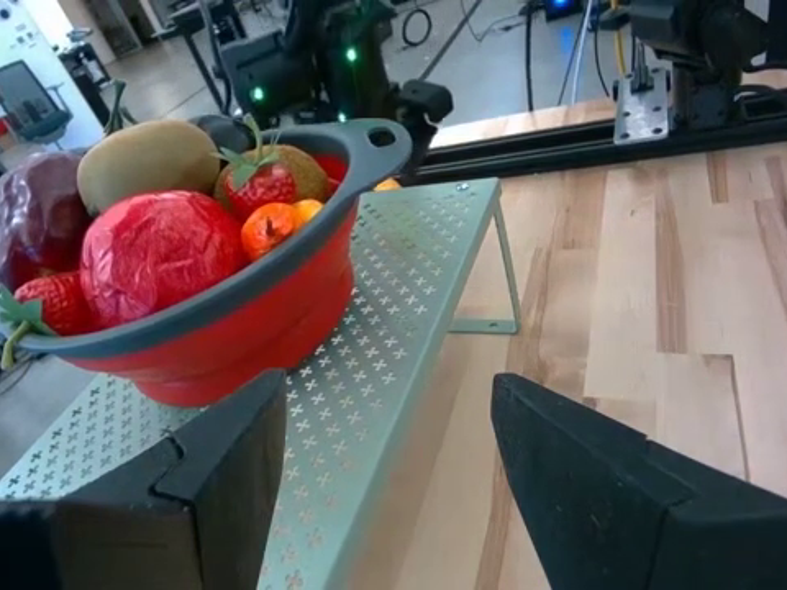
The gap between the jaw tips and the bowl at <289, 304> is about one hundred thirty-one millimetres.
